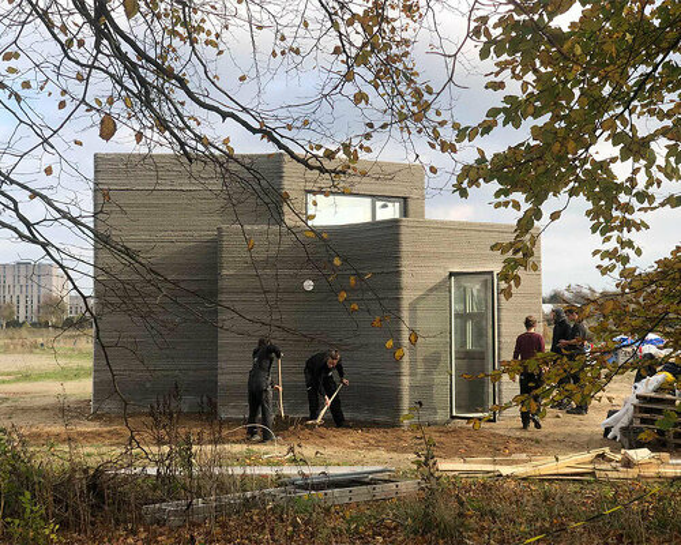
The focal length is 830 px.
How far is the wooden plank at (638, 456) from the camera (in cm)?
970.3
